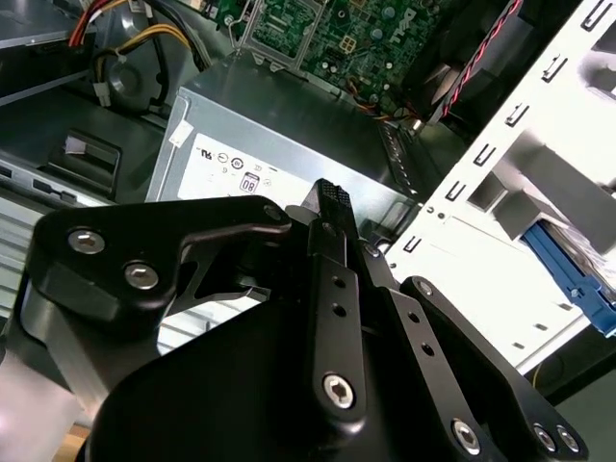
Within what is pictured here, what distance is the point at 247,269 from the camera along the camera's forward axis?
109 millimetres

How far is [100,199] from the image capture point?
216 millimetres

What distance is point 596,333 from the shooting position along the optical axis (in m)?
1.583

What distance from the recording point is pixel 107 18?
0.303m

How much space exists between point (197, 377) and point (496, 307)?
18.75 inches

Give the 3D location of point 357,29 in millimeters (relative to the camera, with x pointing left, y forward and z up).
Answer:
(-39, 291, 154)

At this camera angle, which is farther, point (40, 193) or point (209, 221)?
point (40, 193)

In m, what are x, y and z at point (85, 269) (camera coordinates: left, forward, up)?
(0.039, 0.066, -0.007)

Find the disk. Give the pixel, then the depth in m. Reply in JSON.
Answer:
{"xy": [577, 277], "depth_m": 0.287}

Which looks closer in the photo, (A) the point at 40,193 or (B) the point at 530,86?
(B) the point at 530,86

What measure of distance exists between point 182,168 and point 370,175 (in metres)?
0.104

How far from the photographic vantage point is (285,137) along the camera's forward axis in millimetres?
199

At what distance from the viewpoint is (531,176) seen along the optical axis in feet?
1.143

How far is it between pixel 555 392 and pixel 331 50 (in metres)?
2.120

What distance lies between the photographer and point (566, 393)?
69.79 inches

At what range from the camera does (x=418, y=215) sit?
0.663ft

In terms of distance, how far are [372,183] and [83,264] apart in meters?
0.165

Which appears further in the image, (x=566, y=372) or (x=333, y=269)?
(x=566, y=372)
